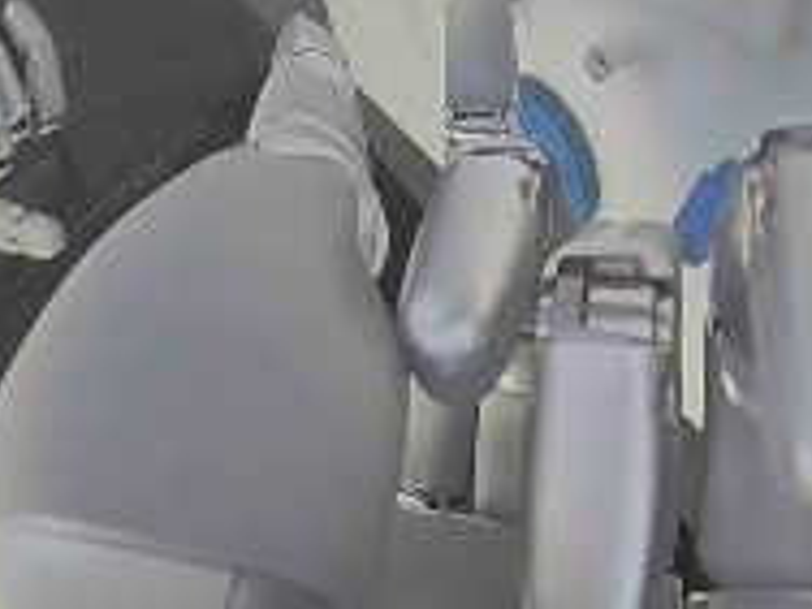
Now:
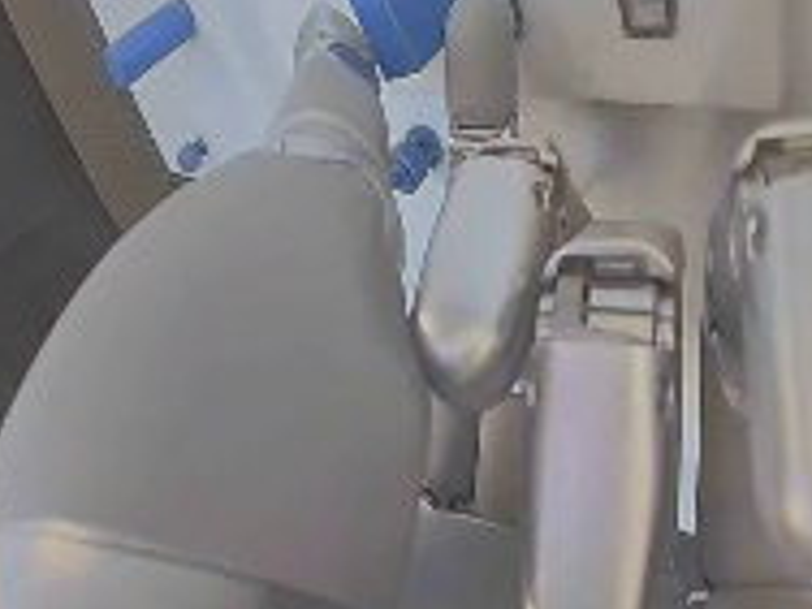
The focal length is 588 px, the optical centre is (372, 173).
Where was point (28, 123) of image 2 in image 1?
out of view
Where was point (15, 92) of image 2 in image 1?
out of view
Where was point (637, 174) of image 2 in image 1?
[669, 66]
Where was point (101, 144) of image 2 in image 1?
out of view
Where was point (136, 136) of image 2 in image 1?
out of view
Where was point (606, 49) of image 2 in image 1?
out of view
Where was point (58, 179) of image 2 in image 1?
out of view
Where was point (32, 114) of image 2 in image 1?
out of view
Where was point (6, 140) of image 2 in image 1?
out of view
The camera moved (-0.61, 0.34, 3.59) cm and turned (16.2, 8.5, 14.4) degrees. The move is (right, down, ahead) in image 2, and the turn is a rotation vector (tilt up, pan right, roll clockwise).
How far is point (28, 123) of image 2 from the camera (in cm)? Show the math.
Same point in image 1: out of view, so can't triangulate
Estimated depth ≈ 101.6 cm
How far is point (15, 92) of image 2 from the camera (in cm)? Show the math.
Same point in image 1: out of view, so can't triangulate
Estimated depth ≈ 98.6 cm
